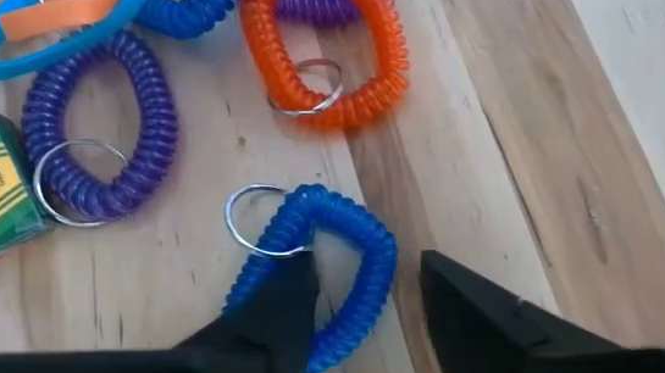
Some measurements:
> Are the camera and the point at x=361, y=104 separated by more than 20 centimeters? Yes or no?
no
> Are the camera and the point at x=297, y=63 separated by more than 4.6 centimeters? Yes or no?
yes
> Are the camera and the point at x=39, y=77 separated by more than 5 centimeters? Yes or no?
yes
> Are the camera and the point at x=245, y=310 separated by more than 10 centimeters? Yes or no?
no
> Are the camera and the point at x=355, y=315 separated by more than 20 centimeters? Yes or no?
no
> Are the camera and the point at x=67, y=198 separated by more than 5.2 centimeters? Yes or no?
yes
